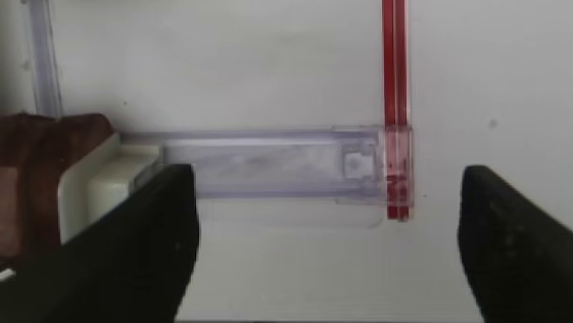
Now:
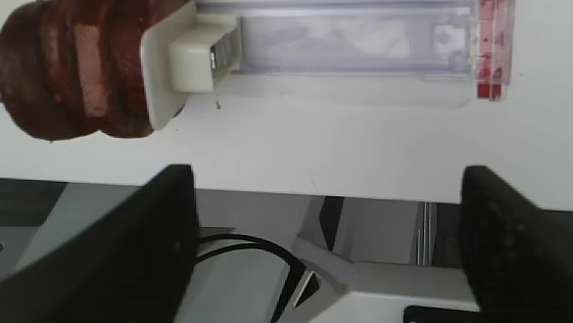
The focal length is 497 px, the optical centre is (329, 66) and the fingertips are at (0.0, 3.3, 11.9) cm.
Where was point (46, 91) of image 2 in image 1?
out of view
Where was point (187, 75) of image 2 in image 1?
[104, 210]
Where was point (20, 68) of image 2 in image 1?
out of view
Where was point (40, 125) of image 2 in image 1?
out of view
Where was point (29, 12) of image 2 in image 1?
out of view
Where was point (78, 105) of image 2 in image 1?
out of view
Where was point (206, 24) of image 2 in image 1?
[129, 154]
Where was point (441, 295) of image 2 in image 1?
out of view
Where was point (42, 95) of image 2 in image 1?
out of view
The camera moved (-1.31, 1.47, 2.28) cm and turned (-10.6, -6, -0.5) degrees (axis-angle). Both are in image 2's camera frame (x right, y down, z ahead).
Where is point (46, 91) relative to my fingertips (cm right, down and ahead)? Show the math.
Match in image 1: out of view, so can't triangulate
Depth by eye ≈ 17.8 cm
Right of the camera = (x - centre x) × depth / focal length = (46 - 329) × 17.8 / 497 = -10.1 cm
Down from the camera = (y - centre y) × depth / focal length = (91 - 66) × 17.8 / 497 = 0.9 cm
From the fingertips = (right, down, depth) - fingertips = (-10.1, 0.9, 17.8) - (0.0, 3.3, 11.9) = (-10.1, -2.4, 5.9) cm
If I closed now, would that point be between the fingertips? no
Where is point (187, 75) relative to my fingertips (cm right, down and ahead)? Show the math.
Match in image 1: (104, 210)
Lens distortion: small
Without the rotation = (104, 210) rotated by (10.6, 6, 0.5) degrees = (170, 109)
Parallax in y = 109 - 75 = 34 px
Pixels from centre = 109 - 66 = 43 px
Depth = (focal length × move down - pixels from centre × move ahead) / parallax = (497 × 1.47 - 43 × 2.28) / 34 = (730.59 - 98.04) / 34 = 632.55 / 34 = 18.6 cm
Right of the camera = (x - centre x) × depth / focal length = (187 - 329) × 18.6 / 497 = -5.3 cm
Down from the camera = (y - centre y) × depth / focal length = (75 - 66) × 18.6 / 497 = 0.3 cm
From the fingertips = (right, down, depth) - fingertips = (-5.3, 0.3, 18.6) - (0.0, 3.3, 11.9) = (-5.3, -3.0, 6.7) cm
If I closed now, would that point be between the fingertips? no
